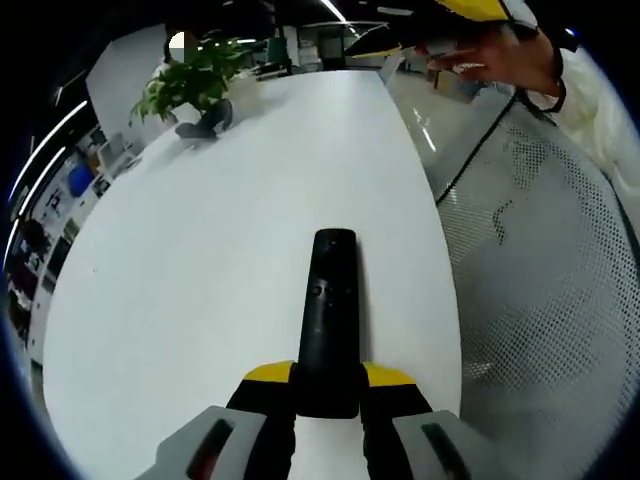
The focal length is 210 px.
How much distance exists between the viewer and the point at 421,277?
0.17 metres

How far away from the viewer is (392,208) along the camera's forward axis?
22.0 cm

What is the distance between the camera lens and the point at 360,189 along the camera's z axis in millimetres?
241

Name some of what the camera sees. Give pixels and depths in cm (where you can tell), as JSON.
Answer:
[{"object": "long plastic remote control", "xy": [327, 322], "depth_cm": 12.3}, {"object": "potted green plant", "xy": [192, 85]}, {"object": "grey mesh chair", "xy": [545, 290]}, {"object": "white table", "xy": [190, 250], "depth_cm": 21.7}]

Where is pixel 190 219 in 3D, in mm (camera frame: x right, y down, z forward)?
(-198, -54, 249)

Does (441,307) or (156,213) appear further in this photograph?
(156,213)

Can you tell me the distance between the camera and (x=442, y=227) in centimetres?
20.0

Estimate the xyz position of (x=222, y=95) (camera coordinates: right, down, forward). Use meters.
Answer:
(-0.296, -0.444, 0.394)

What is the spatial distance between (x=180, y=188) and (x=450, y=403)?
1.569ft

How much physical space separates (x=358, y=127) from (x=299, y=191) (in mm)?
216

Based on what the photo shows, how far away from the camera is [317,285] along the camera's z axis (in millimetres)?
139

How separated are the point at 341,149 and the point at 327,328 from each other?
0.913 ft

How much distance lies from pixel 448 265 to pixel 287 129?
0.39m

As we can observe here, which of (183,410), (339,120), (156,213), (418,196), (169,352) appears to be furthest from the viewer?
(339,120)

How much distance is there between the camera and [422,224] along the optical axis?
8.03 inches

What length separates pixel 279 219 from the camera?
22.6 cm

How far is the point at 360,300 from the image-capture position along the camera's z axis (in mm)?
168

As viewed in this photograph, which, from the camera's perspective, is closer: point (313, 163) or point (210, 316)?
point (210, 316)
